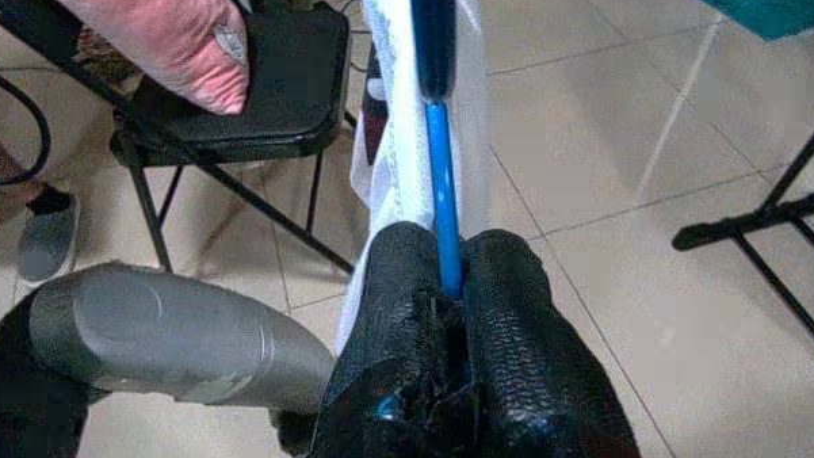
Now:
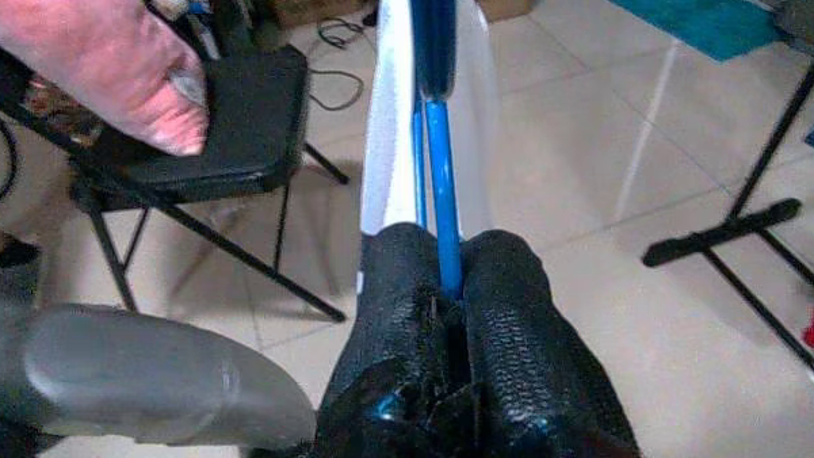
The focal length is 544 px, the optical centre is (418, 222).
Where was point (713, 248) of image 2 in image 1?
[745, 235]
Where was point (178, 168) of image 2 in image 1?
[219, 127]
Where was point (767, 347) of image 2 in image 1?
[792, 336]
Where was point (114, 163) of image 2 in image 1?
[156, 118]
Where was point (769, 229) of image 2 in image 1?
[805, 219]
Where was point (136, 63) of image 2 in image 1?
[181, 18]
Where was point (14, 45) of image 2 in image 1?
out of view
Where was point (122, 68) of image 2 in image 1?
[168, 23]
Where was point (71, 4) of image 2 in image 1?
out of view
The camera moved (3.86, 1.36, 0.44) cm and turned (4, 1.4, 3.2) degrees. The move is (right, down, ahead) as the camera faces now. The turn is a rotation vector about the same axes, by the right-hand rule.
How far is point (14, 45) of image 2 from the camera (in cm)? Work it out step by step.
In image 1: out of view, so can't triangulate
Depth by eye ≈ 72.3 cm
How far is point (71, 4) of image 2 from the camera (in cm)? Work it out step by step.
In image 1: out of view, so can't triangulate
Depth by eye ≈ 74.6 cm
